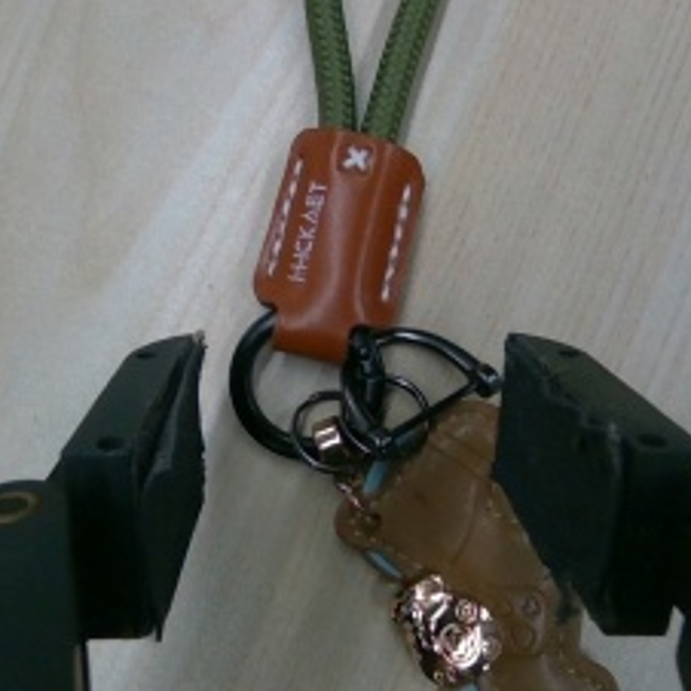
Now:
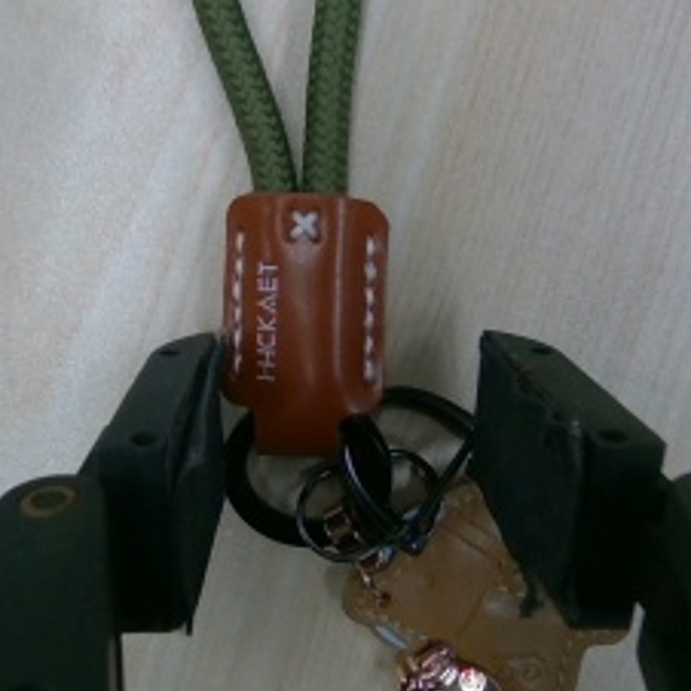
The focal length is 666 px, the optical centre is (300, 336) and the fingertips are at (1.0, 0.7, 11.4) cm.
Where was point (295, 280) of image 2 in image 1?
[338, 201]
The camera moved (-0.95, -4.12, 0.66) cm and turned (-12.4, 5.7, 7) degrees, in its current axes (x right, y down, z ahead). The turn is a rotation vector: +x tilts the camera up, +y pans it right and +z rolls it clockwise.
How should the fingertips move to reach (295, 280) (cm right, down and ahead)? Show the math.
Same point in image 1: (338, 201)
Lens distortion: small
Without the rotation = (338, 201) rotated by (12.4, -5.7, -7) degrees = (245, 42)
Shift in y = 42 - 280 = -238 px
Pixels from centre = 42 - 336 = -294 px
Depth = (focal length * move down - pixels from centre * move ahead) / shift = (666 * (-4.12) - (-294) * 0.66) / (-238) = (-2743.92 - (-194.04)) / (-238) = -2549.88 / (-238) = 10.7 cm
Right of the camera = (x - centre x) * depth / focal length = (295 - 300) * 10.7 / 666 = -0.1 cm
Down from the camera = (y - centre y) * depth / focal length = (280 - 336) * 10.7 / 666 = -0.9 cm
From the fingertips = (right, down, depth) - fingertips = (-0.1, -0.9, 10.7) - (1.0, 0.7, 11.4) = (-1.1, -1.6, -0.7) cm
Between the fingers? maybe
